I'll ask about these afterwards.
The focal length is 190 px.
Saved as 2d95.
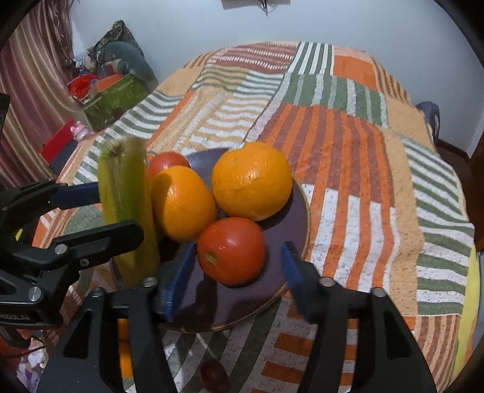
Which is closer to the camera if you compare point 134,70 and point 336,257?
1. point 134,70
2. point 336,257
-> 2
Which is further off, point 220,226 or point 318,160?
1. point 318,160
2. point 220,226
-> 1
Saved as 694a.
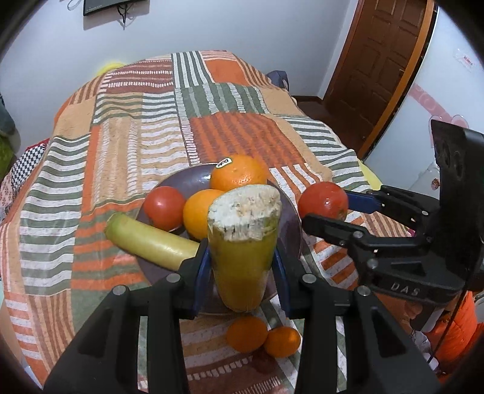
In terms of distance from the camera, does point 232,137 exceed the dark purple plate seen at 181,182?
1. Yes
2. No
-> 1
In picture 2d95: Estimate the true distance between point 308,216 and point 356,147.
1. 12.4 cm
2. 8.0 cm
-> 1
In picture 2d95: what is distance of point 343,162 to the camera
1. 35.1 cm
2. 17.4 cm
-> 2
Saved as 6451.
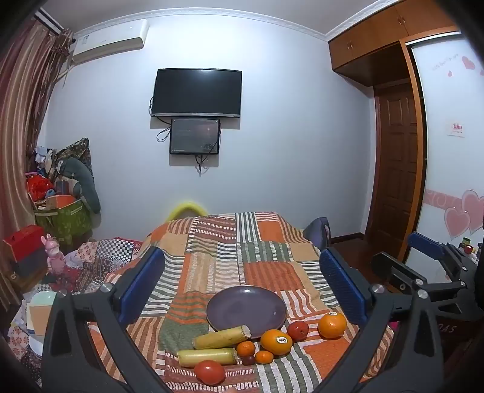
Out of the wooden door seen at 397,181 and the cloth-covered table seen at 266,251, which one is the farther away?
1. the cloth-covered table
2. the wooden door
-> 2
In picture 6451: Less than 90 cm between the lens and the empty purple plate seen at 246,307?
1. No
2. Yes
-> 2
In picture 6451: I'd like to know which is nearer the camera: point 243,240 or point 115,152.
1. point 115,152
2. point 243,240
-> 2
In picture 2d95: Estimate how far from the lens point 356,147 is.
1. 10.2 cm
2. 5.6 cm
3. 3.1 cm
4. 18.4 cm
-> 4
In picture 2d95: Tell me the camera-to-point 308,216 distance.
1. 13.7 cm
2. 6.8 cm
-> 1
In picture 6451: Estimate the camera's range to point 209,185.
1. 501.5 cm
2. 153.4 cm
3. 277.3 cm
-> 2
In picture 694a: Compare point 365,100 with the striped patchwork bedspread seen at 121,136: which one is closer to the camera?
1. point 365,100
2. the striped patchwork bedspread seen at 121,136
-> 2
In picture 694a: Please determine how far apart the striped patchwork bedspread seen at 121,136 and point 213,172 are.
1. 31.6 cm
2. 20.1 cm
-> 2
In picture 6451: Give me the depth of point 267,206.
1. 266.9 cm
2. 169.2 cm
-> 2
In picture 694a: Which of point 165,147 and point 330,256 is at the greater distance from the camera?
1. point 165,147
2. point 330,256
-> 1
